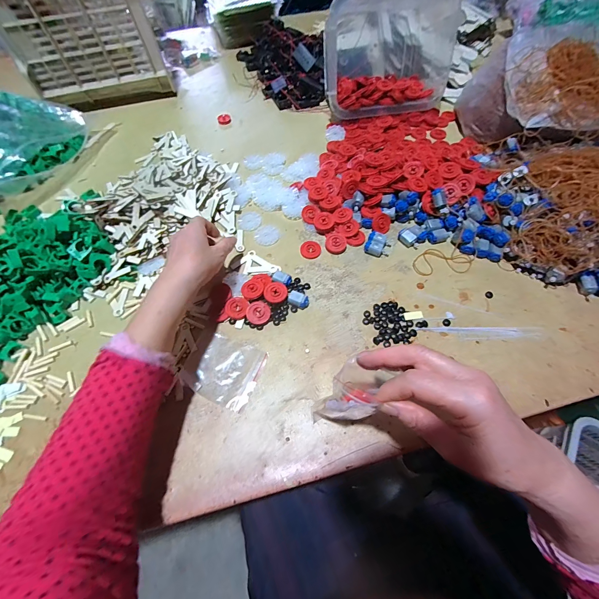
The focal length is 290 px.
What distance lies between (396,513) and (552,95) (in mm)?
701

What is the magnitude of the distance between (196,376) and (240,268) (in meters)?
0.167

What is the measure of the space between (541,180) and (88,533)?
25.30 inches

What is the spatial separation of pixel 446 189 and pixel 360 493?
0.505m

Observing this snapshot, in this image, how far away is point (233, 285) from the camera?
42.6 centimetres

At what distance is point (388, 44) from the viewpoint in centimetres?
63.0

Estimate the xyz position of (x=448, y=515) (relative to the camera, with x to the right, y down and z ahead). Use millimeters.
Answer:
(225, 326, 439)

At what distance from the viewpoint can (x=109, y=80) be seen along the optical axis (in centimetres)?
61.8

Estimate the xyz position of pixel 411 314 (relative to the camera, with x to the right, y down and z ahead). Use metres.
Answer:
(0.153, 0.021, 0.396)

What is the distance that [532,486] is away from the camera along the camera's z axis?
20.0 centimetres

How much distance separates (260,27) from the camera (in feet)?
2.326

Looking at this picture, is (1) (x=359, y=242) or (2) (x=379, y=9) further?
(2) (x=379, y=9)

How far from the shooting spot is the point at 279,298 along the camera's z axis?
1.325 ft

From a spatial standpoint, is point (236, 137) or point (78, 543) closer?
point (78, 543)

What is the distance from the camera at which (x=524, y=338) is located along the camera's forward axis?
374mm

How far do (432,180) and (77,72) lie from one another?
2.395 feet

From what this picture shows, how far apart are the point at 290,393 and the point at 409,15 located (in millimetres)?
773

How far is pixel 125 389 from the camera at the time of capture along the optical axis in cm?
25.5

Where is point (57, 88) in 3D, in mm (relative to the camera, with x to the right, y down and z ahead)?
(-502, -436, 602)

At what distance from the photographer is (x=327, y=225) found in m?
0.465

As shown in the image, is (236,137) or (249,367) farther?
(236,137)

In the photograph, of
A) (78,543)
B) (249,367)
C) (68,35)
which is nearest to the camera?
(78,543)

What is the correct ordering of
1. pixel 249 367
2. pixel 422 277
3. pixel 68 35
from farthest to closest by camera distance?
pixel 68 35, pixel 422 277, pixel 249 367
